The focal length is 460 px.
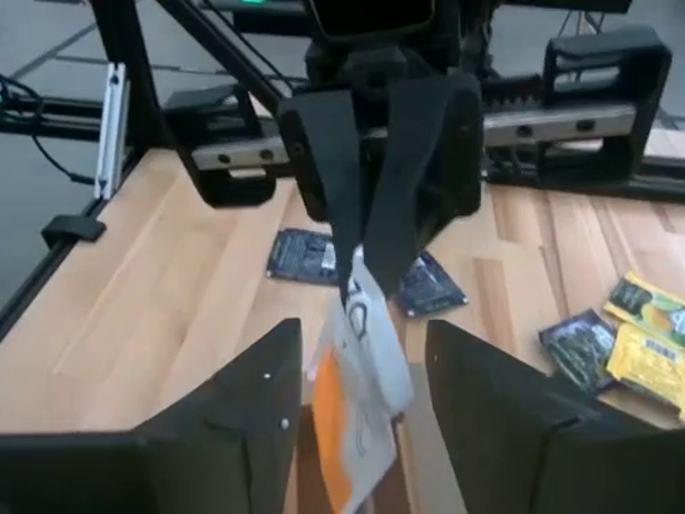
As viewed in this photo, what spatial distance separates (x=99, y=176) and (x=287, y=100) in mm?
432

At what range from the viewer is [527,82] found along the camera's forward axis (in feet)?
0.553

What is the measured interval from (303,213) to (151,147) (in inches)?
9.13

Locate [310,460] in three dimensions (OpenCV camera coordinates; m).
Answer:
(-0.022, 0.135, 0.305)

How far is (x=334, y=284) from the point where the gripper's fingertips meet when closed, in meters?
0.325

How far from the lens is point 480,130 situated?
0.158 m

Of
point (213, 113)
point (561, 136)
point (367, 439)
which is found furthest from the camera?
point (213, 113)

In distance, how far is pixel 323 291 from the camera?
428 mm

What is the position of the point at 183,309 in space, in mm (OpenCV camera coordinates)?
(-142, 46, 406)

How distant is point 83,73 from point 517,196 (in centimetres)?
278.6

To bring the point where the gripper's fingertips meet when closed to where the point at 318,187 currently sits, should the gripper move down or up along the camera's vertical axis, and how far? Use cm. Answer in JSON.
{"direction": "up", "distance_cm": 4.7}

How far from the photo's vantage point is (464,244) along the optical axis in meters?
0.483

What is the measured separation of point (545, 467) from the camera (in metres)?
0.062

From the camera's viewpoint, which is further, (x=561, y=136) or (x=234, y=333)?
(x=234, y=333)

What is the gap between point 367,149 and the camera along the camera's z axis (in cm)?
17.5

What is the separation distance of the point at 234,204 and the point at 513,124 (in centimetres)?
12.9

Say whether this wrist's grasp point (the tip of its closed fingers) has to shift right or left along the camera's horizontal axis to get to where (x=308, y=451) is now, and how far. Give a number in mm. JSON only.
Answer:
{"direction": "left", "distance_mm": 29}

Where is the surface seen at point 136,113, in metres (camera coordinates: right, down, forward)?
(-0.247, -0.172, 0.545)

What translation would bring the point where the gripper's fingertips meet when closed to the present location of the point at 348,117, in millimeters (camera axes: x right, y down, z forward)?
(-5, -67, 49)

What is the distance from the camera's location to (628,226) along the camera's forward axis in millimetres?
516

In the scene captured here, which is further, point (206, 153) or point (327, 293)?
point (327, 293)

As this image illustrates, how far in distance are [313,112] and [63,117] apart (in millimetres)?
578

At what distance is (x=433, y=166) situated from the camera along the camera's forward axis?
0.168m

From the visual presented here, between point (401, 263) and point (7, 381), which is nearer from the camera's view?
point (401, 263)

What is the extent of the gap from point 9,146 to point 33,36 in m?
1.387

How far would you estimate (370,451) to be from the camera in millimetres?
113

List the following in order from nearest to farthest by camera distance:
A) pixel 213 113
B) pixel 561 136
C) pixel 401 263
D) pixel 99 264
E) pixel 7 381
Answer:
pixel 401 263 < pixel 561 136 < pixel 213 113 < pixel 7 381 < pixel 99 264
